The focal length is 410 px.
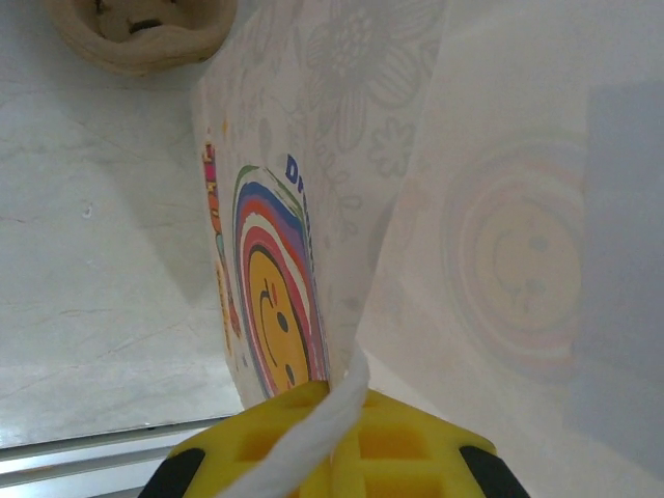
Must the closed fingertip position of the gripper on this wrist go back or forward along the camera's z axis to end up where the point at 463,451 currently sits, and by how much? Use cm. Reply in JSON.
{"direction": "back", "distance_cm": 3.1}

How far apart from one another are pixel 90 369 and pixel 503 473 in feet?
1.024

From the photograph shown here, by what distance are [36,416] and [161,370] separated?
3.29 inches

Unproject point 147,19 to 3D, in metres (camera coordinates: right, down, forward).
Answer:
(-0.116, -0.150, 0.262)

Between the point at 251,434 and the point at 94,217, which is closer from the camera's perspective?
the point at 251,434

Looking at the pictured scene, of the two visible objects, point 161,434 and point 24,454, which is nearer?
point 24,454

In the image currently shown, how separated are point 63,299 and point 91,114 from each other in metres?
0.129

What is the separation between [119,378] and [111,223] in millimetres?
116

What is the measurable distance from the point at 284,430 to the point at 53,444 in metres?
0.304

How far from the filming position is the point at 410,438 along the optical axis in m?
0.070

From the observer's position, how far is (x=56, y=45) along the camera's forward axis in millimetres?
265

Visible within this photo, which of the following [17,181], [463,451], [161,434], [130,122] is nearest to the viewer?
[463,451]

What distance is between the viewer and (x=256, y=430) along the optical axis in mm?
70

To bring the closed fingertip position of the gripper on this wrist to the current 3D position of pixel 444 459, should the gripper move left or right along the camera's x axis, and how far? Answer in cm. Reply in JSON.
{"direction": "right", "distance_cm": 1.7}

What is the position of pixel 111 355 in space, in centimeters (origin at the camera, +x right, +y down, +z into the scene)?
(-15.9, 7.8, 29.9)

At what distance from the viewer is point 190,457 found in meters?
0.061

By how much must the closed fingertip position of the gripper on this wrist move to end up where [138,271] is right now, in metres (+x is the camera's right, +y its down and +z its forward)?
(-0.141, -0.020, 0.210)

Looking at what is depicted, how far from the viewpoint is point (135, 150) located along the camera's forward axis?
29.4cm

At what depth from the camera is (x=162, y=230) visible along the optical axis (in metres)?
0.308

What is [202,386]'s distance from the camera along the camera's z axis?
0.335 m

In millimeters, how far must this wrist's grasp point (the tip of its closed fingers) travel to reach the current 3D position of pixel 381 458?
24

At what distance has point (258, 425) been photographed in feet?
0.231

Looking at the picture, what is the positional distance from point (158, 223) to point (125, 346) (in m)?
0.095

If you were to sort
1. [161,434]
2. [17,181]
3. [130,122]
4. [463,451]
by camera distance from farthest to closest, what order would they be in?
[161,434], [130,122], [17,181], [463,451]

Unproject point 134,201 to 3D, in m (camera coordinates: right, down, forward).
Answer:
(-0.140, -0.036, 0.297)

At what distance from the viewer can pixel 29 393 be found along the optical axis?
276 millimetres

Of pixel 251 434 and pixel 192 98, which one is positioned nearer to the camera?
pixel 251 434
